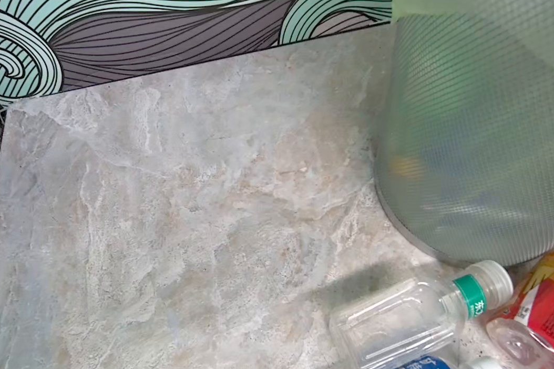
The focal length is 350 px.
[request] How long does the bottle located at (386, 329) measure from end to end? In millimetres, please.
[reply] 165 mm.
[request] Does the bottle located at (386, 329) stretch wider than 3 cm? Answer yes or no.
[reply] Yes.
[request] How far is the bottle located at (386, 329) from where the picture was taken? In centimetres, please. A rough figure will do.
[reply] 34 cm.
